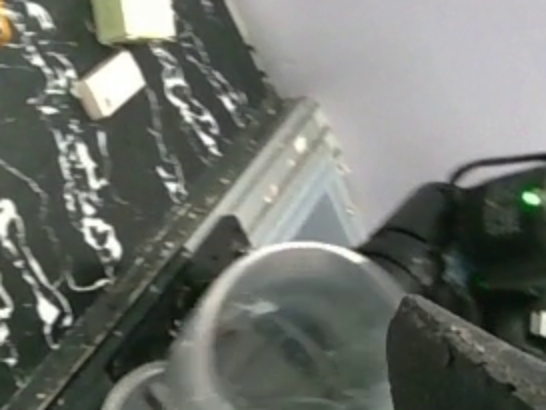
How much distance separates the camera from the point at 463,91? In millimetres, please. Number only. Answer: 823
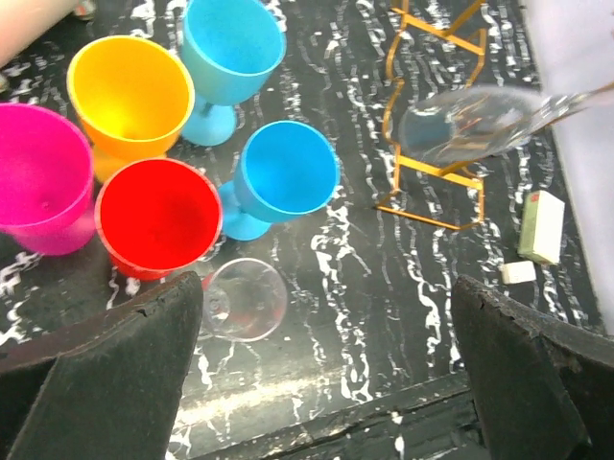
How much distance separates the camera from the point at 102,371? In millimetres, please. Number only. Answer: 85
